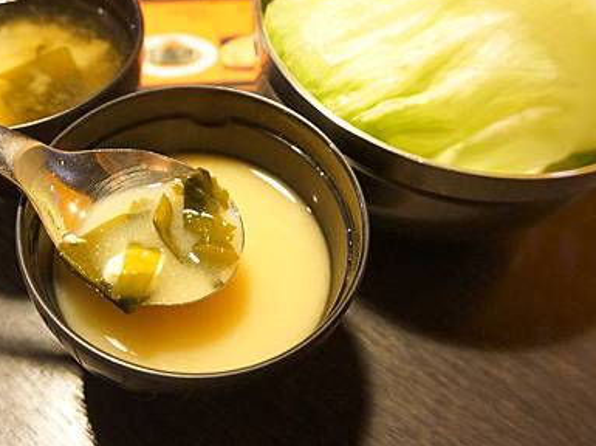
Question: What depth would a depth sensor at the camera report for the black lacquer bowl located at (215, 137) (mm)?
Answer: ~310 mm

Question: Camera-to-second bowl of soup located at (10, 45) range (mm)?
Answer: ~348 mm

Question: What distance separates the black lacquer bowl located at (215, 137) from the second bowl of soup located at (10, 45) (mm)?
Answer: ~93 mm

